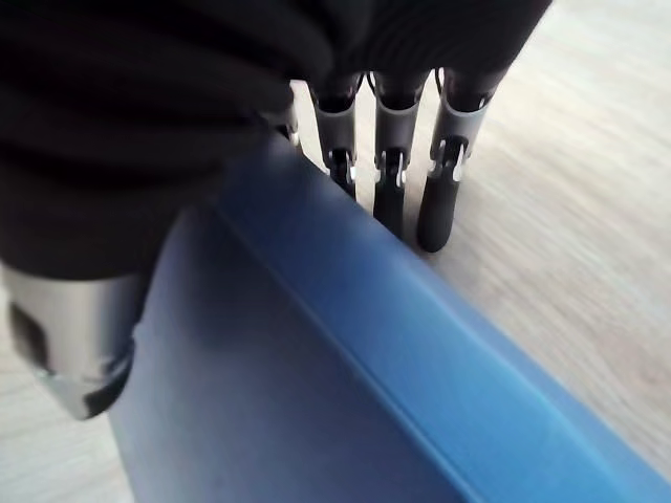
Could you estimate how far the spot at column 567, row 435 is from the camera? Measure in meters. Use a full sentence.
The camera is separated from the spot at column 567, row 435 by 0.068 meters.

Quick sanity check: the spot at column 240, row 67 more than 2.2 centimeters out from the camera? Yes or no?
yes

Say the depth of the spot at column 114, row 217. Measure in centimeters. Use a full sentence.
The estimated depth of the spot at column 114, row 217 from the camera is 5.8 centimeters.

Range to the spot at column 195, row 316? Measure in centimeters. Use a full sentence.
Looking through the camera, the spot at column 195, row 316 is about 10.1 centimeters away.

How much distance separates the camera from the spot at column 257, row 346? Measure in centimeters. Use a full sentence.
The distance from the camera to the spot at column 257, row 346 is 8.5 centimeters.

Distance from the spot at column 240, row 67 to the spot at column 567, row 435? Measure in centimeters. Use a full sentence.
The Euclidean distance from the spot at column 567, row 435 to the spot at column 240, row 67 measures 9.2 centimeters.

